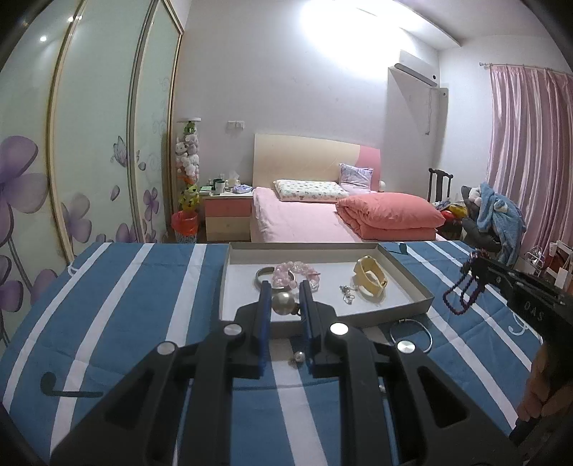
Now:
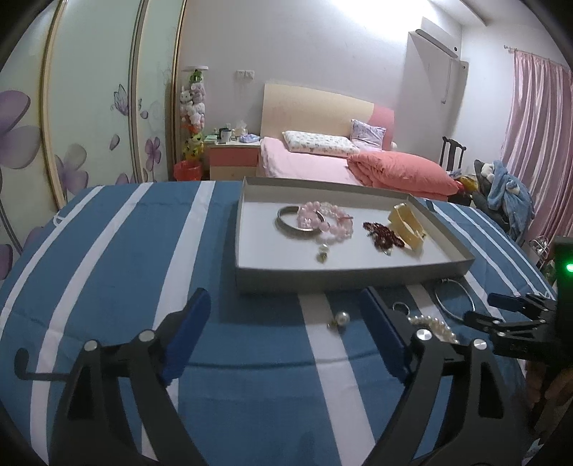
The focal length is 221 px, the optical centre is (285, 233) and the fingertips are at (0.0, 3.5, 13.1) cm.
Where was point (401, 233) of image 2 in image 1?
[363, 282]
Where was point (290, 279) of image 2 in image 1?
[261, 328]
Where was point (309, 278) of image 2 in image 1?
[273, 327]
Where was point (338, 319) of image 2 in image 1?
[296, 357]
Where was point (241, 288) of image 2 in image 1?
[223, 335]
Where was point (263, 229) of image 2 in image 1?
[243, 288]
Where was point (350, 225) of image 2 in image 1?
[317, 281]
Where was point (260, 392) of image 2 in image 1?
[233, 405]
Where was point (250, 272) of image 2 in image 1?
[230, 324]
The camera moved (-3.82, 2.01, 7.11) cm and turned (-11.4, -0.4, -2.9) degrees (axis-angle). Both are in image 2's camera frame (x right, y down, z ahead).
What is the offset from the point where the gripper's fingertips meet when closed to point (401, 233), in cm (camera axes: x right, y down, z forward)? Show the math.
In image 1: (363, 282)
Lens distortion: too large to triangulate
Depth ≈ 29.8 cm
Right of the camera ≈ 17.3 cm
Down from the camera ≈ -0.1 cm
Offset = (right, down, depth) - fingertips = (17.3, -0.1, 29.8) - (0.0, 3.5, 13.1) = (17.3, -3.6, 16.7) cm
Is that point where the fingertips would close? no
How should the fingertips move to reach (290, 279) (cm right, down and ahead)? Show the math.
In image 1: (261, 328)
Lens distortion: too large to triangulate
Depth ≈ 18.7 cm
Right of the camera = (x - centre x) × depth / focal length = (290 - 285) × 18.7 / 221 = 0.4 cm
Down from the camera = (y - centre y) × depth / focal length = (279 - 233) × 18.7 / 221 = 3.9 cm
Offset = (right, down, depth) - fingertips = (0.4, 3.9, 18.7) - (0.0, 3.5, 13.1) = (0.4, 0.4, 5.6) cm
Is that point where the fingertips would close? no
